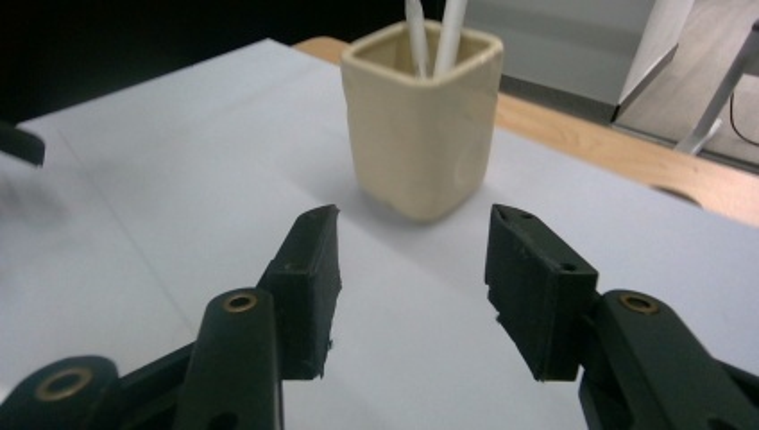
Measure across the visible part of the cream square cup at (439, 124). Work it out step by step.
Real size ≈ 9.7 cm
Edges: (347, 114), (493, 130)
Size in the image = √((493 − 347)² + (130 − 114)²) = 147 px
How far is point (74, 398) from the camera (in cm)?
5.0
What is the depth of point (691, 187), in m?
0.318
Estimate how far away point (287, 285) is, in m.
0.073
